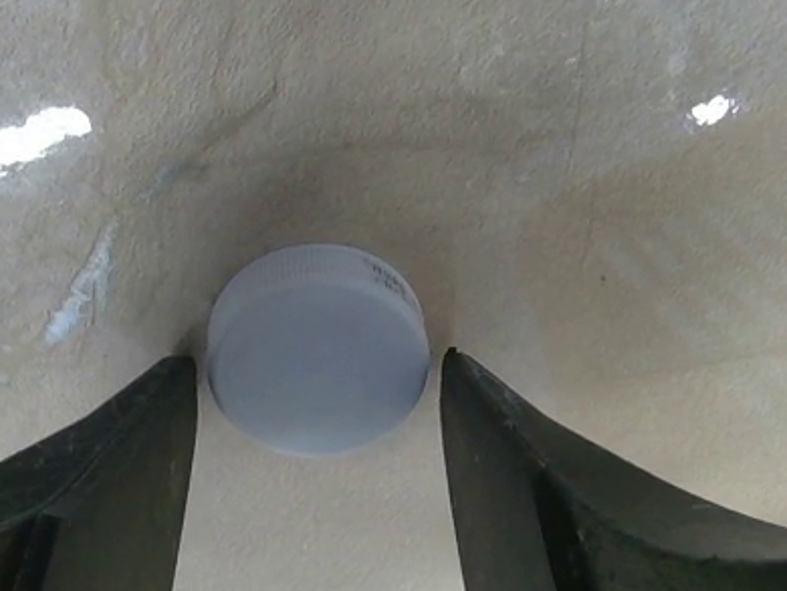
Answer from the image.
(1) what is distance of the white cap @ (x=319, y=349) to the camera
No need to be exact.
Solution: Around 14 cm.
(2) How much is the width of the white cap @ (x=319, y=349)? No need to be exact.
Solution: It measures about 4 cm.
